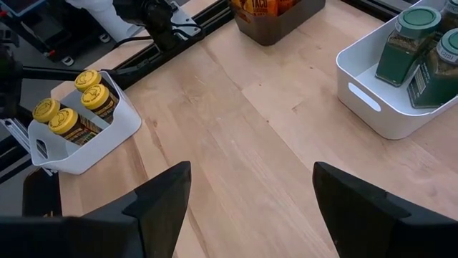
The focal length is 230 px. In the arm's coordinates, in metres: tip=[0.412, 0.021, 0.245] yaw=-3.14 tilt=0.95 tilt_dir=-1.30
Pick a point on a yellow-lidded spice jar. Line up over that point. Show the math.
Yellow-lidded spice jar: at (70, 125)
Going straight down, the gripper lands at: (302, 233)
Offset right in the image: about -0.351 m
Offset up in the image: about 0.169 m
Image right, in the arm's axes = (cos(yaw), sin(yaw)) = (cos(-3.14), sin(-3.14)) = (-1.000, -0.002)
Image up, in the arm's axes = (-sin(yaw), cos(yaw)) = (0.002, -1.000)
Move = offset right * image right + offset up * image up = -0.351 * (-1.000, -0.002) + 0.169 * (0.002, -1.000) = (0.351, -0.168) m
Goal = tip + move = (0.412, 0.021) + (0.351, -0.168) = (0.763, -0.147) m
Length of the move = sqrt(0.351^2 + (-0.168)^2) = 0.389 m
Lined up before moving (within 0.02 m)? 0.389 >= 0.02, so no
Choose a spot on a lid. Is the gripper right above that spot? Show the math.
Lid: at (418, 20)
Going straight down, the gripper lands at: (302, 233)
Offset right in the image: about 0.185 m
Offset up in the image: about 0.226 m
Image right, in the arm's axes = (cos(yaw), sin(yaw)) = (cos(-3.14), sin(-3.14)) = (-1.000, -0.002)
Image up, in the arm's axes = (-sin(yaw), cos(yaw)) = (0.002, -1.000)
Move = offset right * image right + offset up * image up = 0.185 * (-1.000, -0.002) + 0.226 * (0.002, -1.000) = (-0.185, -0.226) m
Goal = tip + move = (0.412, 0.021) + (-0.185, -0.226) = (0.227, -0.205) m
Length of the move = sqrt((-0.185)^2 + (-0.226)^2) = 0.292 m
Lined up (within 0.02 m)? 0.292 >= 0.02, so no
